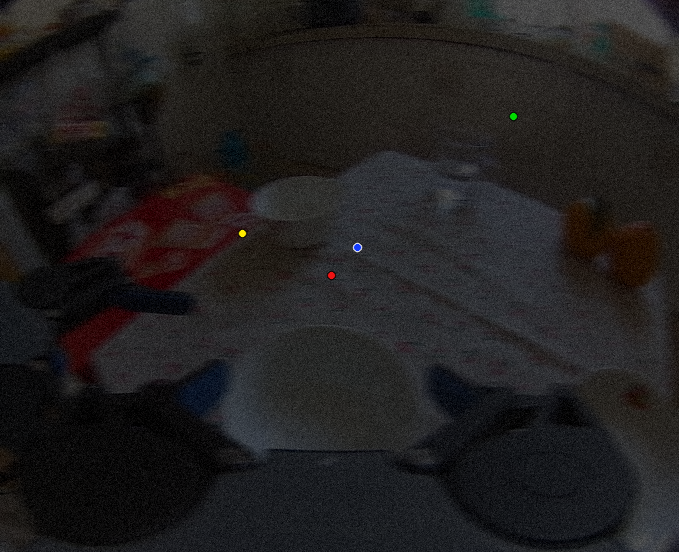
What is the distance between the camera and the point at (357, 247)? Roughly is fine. approximately 14 inches
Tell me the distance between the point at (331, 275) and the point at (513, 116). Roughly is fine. approximately 39 inches
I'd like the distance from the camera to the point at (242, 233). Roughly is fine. approximately 18 inches
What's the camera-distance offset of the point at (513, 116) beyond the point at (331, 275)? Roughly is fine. approximately 19 inches
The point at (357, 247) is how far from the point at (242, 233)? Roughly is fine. approximately 7 inches
